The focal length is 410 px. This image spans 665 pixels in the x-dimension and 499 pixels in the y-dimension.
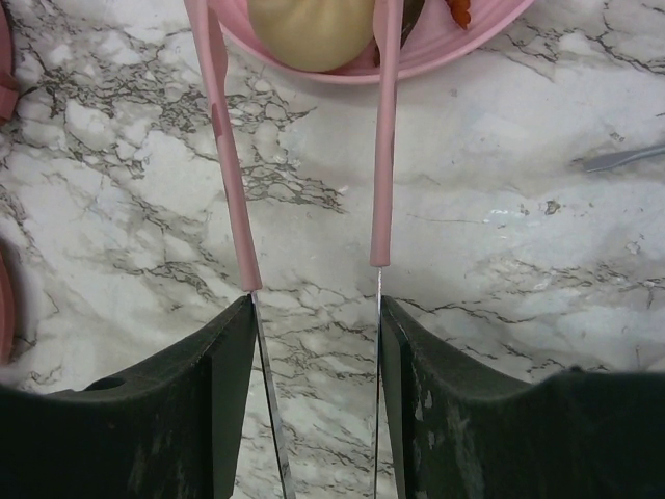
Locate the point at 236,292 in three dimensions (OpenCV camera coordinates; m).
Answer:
(-0.057, 0.023, 0.232)

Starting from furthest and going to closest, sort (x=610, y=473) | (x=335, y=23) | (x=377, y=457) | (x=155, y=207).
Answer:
(x=155, y=207) → (x=377, y=457) → (x=335, y=23) → (x=610, y=473)

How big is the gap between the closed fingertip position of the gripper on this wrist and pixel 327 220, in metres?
0.080

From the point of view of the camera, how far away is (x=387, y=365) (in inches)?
4.70

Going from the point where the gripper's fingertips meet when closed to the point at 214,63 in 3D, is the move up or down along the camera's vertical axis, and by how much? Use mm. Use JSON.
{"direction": "up", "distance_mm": 83}

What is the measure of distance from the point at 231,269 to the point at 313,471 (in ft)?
0.402

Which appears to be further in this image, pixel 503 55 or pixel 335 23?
pixel 503 55

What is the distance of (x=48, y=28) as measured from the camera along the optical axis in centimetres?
24.9

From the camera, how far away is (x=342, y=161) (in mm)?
217

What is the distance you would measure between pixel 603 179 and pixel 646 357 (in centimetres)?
8.8

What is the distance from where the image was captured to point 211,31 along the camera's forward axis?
0.445 ft

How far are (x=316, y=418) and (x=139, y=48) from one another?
0.779ft

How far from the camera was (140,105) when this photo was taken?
239 millimetres

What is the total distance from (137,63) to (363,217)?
6.41 inches

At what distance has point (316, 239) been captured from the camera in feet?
0.727

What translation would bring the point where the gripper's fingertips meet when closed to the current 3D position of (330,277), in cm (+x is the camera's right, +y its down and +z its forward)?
(0.3, -0.6, 7.2)

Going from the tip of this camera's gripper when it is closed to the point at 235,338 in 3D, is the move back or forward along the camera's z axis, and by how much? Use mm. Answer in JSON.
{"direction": "back", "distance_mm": 41}

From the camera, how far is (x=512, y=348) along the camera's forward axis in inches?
8.04

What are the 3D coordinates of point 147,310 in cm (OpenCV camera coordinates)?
(-11.3, 3.5, 24.4)

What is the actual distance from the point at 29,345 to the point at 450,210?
27.5 cm

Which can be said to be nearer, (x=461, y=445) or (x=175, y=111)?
(x=461, y=445)

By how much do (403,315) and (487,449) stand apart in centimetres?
7.0

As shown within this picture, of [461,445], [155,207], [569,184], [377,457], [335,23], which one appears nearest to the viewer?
[461,445]

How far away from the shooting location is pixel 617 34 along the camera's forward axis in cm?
19.0

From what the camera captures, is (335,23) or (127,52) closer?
(335,23)

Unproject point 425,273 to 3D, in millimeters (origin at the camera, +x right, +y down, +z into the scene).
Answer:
(46, 11, 211)

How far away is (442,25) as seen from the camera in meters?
0.198
